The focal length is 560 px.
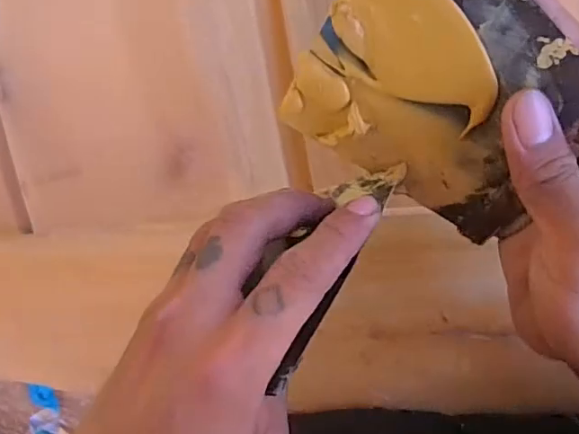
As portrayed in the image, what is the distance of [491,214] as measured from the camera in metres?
0.20

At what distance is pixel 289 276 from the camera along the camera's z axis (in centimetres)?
17.6

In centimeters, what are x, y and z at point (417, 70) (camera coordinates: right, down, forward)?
(4.3, -5.0, 17.9)

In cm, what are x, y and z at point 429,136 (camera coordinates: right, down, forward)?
(5.1, -3.0, 19.6)

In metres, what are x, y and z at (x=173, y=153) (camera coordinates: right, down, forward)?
(-0.068, -0.038, 0.321)

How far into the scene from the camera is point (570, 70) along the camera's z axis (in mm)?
150

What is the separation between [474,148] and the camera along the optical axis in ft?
0.62

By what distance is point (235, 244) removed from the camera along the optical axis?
18.7 cm

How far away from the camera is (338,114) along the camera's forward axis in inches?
8.21

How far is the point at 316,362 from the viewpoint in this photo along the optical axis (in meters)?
0.33

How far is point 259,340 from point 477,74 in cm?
10.9

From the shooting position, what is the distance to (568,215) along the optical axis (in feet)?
0.50

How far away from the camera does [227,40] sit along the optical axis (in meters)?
0.28
